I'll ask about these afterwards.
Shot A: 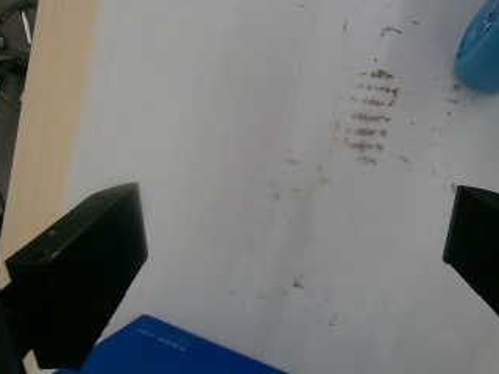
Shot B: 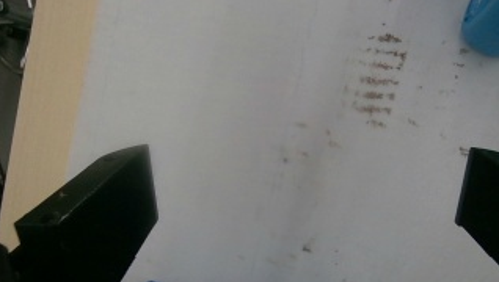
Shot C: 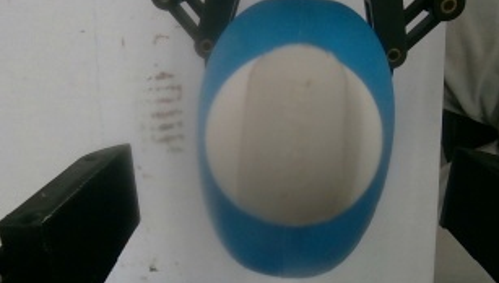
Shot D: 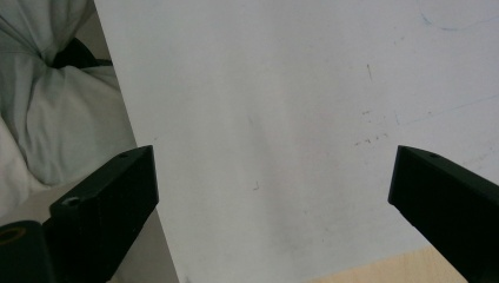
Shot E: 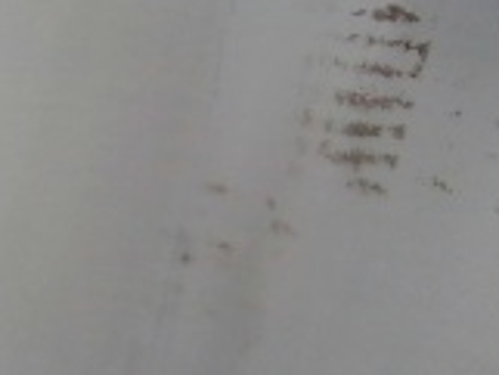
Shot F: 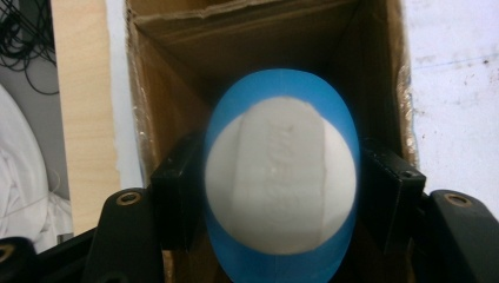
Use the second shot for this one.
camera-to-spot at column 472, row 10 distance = 22.4 cm
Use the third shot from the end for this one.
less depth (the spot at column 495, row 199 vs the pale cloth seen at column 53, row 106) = the spot at column 495, row 199
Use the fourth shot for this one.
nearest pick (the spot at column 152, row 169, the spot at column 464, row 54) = the spot at column 152, row 169
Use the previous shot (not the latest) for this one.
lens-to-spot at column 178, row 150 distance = 28.0 cm
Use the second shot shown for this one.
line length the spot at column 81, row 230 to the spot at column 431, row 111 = 25.2 cm
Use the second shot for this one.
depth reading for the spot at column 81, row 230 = 7.1 cm
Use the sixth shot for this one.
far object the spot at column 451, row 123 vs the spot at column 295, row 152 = the spot at column 451, row 123
